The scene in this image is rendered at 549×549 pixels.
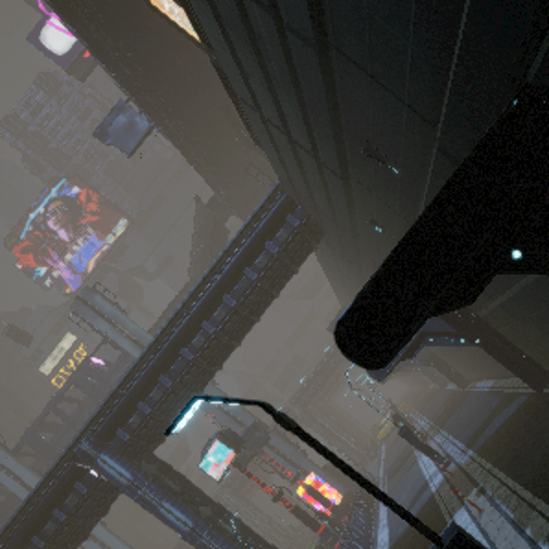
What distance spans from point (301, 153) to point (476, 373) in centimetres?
1916

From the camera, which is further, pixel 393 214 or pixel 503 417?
pixel 503 417

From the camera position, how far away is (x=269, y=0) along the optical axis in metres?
10.5

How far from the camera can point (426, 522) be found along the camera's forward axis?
18586mm

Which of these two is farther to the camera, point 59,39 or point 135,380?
point 59,39

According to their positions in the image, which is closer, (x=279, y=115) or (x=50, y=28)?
(x=279, y=115)

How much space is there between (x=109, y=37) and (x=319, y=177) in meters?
16.7

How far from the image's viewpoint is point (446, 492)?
19023 millimetres

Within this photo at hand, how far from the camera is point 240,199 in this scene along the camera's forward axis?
175 feet

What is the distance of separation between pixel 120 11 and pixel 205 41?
14.9 metres

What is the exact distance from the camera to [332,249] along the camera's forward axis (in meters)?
29.4

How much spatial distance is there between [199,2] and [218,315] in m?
13.0

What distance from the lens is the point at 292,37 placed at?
432 inches

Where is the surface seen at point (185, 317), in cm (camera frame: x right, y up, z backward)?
(-340, -196, -2520)

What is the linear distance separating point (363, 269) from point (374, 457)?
124 ft

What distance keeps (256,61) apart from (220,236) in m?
40.4

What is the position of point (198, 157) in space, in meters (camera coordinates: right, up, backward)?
(-4.61, 7.37, -44.15)

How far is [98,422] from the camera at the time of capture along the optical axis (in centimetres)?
2470

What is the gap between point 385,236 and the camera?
19.2 metres

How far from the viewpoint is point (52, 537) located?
24048 mm

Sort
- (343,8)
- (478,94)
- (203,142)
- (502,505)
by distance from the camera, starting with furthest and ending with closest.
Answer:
1. (203,142)
2. (502,505)
3. (343,8)
4. (478,94)

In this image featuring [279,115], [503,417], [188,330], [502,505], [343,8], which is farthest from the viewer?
[188,330]

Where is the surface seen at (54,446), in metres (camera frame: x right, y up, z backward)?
(-17.20, -14.24, -50.13)
